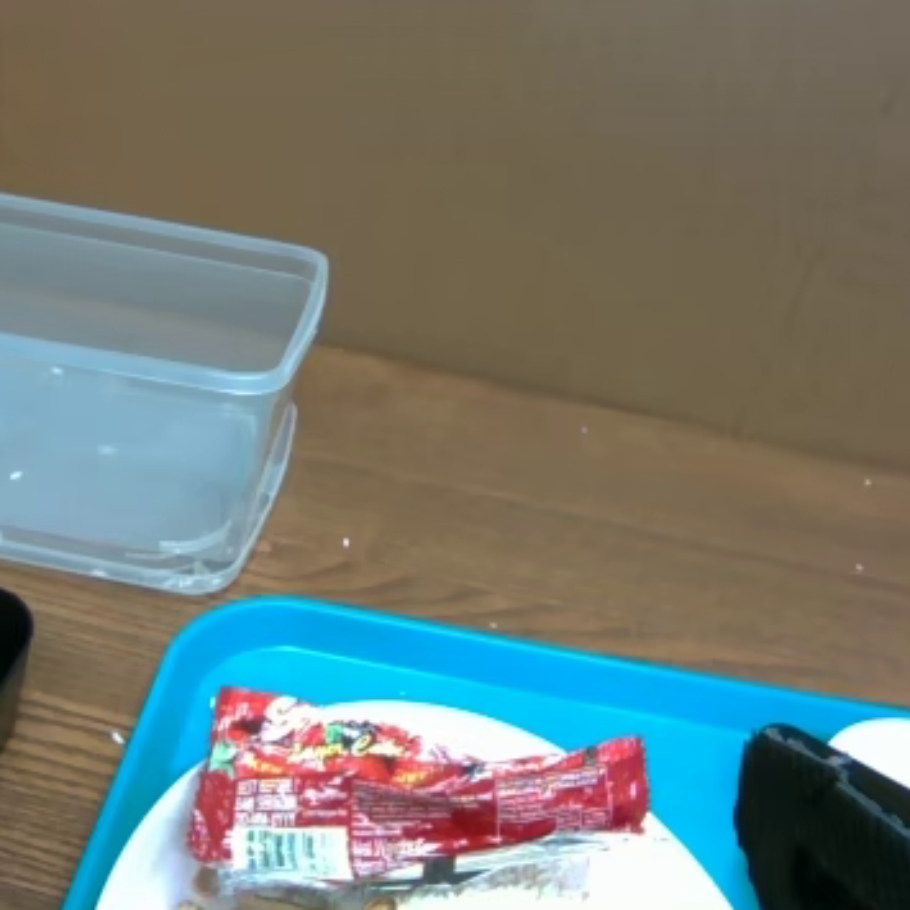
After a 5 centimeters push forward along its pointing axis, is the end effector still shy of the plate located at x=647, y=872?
Yes
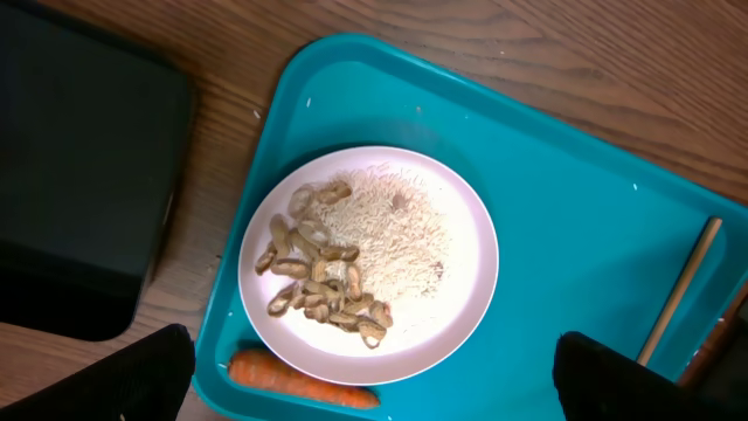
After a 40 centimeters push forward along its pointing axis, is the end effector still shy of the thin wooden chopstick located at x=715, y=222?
No
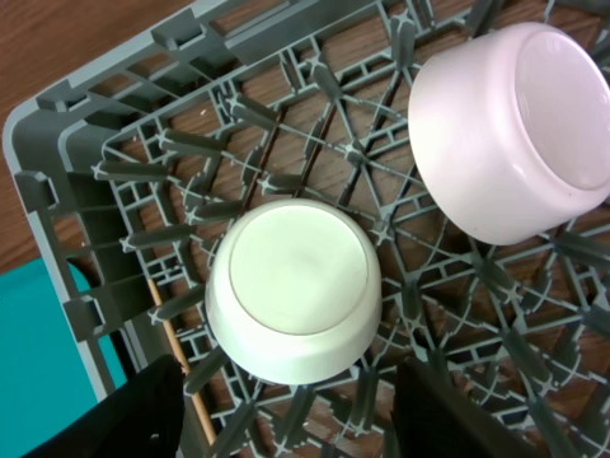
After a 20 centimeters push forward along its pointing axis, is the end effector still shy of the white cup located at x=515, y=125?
No
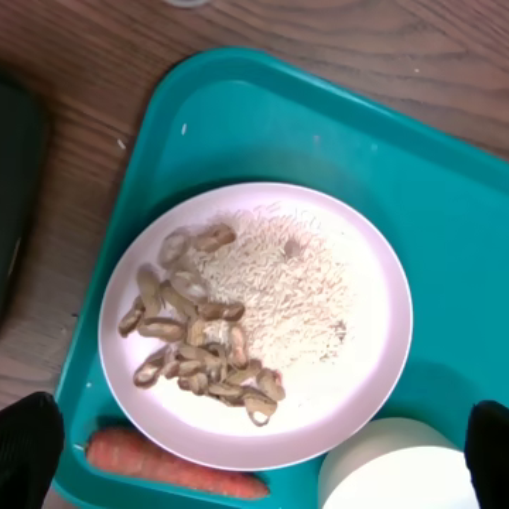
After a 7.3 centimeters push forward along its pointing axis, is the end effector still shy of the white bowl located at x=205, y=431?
Yes
